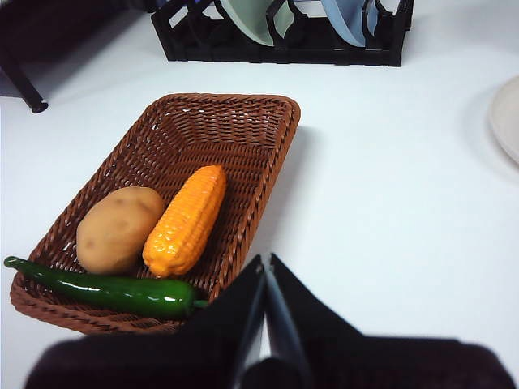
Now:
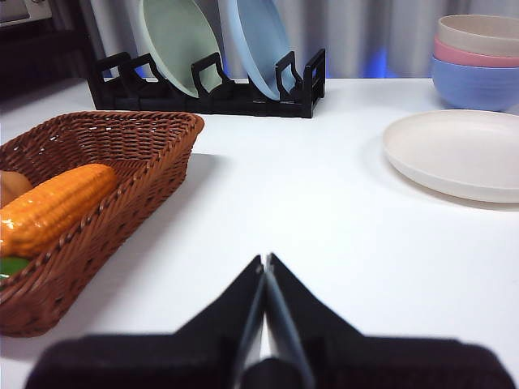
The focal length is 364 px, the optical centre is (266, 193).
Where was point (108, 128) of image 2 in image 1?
[201, 110]
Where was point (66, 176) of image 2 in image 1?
[191, 190]
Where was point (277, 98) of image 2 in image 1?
[362, 45]
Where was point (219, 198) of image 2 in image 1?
[319, 187]
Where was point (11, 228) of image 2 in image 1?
[167, 256]
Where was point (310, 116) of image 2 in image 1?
[399, 64]
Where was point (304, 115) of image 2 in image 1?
[391, 63]
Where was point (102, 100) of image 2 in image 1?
[173, 51]
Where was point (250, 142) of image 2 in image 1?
[337, 105]
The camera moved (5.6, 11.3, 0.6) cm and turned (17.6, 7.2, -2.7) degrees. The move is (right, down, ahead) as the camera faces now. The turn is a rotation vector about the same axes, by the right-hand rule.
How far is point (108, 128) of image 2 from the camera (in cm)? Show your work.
Same point in image 1: (201, 110)
Lens distortion: small
With the camera's turn undone = (201, 110) rotated by (-17.6, -7.2, 2.7) degrees = (156, 219)
Shift in y = 219 - 128 = 91 px
Pixels from centre = 219 - 193 = 26 px
Depth = (focal length * move down - pixels from centre * move ahead) / shift = (364 * 11.3 - 26 * 0.6) / 91 = (4113.2 - 15.6) / 91 = 4097.6 / 91 = 45.0 cm
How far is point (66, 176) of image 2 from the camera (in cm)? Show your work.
Same point in image 1: (191, 190)
Lens distortion: small
With the camera's turn undone = (191, 190) rotated by (-17.6, -7.2, 2.7) degrees = (134, 302)
Shift in y = 302 - 176 = 126 px
Pixels from centre = 302 - 193 = 109 px
Depth = (focal length * move down - pixels from centre * move ahead) / shift = (364 * 11.3 - 109 * 0.6) / 126 = (4113.2 - 65.4) / 126 = 4047.8 / 126 = 32.1 cm
